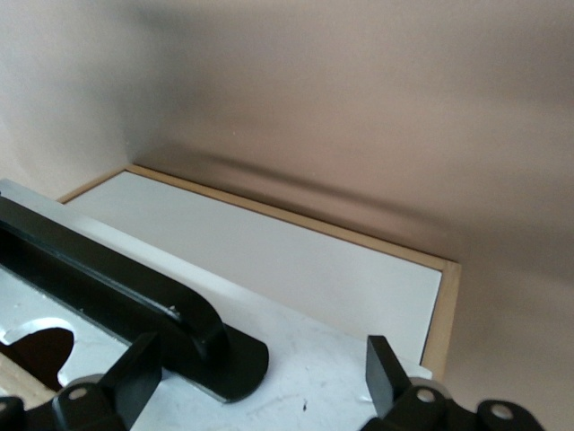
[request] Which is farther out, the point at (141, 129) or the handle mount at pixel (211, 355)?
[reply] point at (141, 129)
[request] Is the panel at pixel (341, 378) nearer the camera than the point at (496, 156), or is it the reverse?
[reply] panel at pixel (341, 378)
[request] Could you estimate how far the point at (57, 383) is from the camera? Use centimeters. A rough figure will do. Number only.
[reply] 16
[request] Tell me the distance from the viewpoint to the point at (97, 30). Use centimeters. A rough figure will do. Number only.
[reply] 29
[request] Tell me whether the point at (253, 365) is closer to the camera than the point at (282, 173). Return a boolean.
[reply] true
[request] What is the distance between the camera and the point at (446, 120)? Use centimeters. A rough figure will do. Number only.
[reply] 20
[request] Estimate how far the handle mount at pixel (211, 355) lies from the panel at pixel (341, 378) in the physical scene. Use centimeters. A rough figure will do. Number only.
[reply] 6
